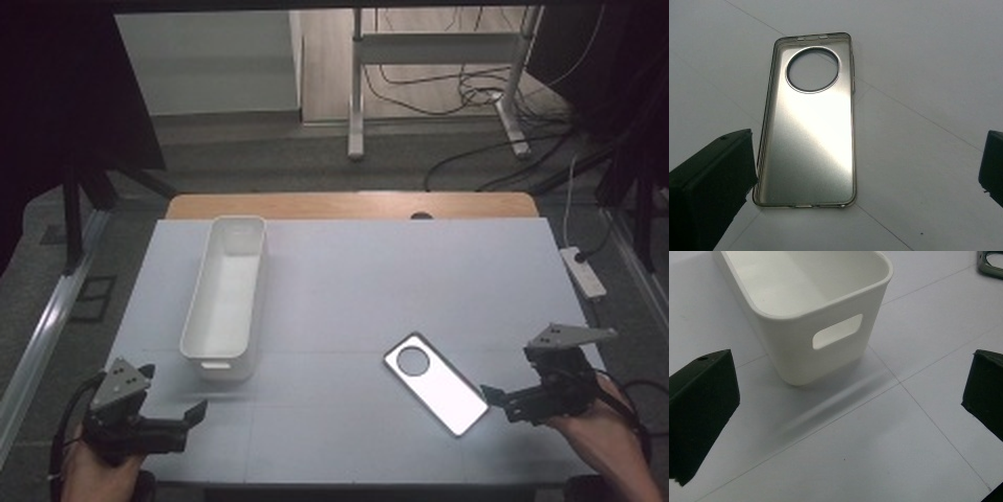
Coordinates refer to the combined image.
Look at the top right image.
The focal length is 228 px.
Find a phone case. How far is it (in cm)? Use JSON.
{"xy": [811, 126], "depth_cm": 20.3}
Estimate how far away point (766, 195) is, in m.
0.18
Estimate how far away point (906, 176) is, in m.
0.18
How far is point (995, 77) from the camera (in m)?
0.21
